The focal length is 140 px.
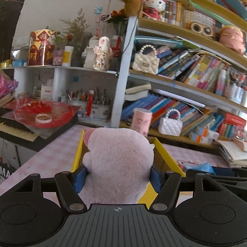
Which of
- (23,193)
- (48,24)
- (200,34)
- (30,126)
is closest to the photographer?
(23,193)

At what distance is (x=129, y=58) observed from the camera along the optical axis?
0.64 meters

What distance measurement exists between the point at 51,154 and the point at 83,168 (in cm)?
40.0

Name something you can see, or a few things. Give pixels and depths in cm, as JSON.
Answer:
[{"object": "open yellow cardboard box", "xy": [166, 154], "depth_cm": 37.6}, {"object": "pink plush toy", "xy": [118, 161], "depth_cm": 12.1}]

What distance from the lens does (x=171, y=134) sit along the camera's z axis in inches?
29.05

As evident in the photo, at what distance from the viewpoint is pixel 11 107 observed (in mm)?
632

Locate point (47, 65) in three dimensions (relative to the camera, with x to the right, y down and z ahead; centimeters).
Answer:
(-46.9, -36.8, 74.4)

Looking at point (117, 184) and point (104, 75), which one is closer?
point (117, 184)

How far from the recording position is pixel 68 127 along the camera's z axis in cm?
65.6

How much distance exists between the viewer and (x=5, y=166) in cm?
74.1

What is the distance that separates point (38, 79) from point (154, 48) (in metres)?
0.95

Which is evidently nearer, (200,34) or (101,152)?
(101,152)

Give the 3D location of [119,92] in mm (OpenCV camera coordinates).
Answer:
(-21, -152, 688)

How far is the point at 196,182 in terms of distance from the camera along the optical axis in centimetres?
7.7

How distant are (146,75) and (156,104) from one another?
0.599ft

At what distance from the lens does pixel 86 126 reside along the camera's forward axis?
0.76 m

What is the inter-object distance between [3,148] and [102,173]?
1.38 meters

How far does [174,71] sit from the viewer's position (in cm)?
69.5
